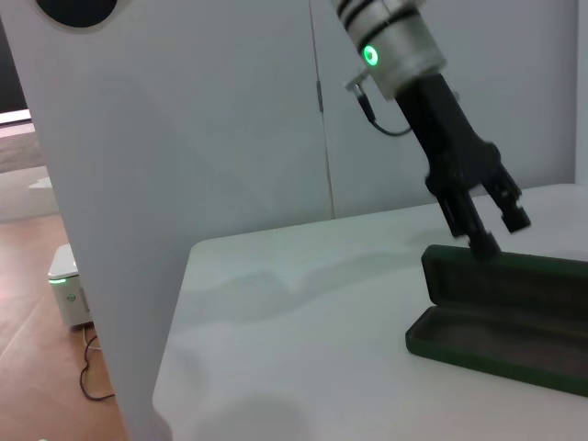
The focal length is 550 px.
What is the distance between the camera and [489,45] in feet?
2.439

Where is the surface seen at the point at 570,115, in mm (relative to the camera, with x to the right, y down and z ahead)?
(381, -151, 795)

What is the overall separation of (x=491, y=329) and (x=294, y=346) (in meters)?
0.175

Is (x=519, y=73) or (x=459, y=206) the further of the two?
(x=519, y=73)

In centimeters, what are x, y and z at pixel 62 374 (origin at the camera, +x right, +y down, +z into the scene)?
(-69.7, 44.6, 164.3)

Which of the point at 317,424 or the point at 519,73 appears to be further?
the point at 519,73

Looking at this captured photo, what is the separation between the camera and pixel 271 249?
2.333ft

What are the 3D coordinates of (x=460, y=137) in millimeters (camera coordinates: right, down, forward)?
(130, -69, 455)

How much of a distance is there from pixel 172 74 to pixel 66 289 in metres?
1.355

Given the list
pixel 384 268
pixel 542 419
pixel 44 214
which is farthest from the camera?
pixel 44 214

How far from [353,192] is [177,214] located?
0.250 m

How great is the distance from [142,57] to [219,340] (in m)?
0.377

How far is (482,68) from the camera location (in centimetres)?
75.4

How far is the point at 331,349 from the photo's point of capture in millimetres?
500

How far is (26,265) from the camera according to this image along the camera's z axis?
2395mm

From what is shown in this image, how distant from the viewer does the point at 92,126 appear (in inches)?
28.36

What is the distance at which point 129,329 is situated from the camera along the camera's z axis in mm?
831

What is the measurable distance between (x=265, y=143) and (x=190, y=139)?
0.099 m

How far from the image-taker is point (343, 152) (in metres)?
0.773

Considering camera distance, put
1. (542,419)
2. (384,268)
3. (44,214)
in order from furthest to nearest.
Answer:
1. (44,214)
2. (384,268)
3. (542,419)

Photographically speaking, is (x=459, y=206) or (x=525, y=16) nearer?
(x=459, y=206)

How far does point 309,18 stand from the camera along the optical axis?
0.700 meters

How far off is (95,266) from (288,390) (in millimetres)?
445
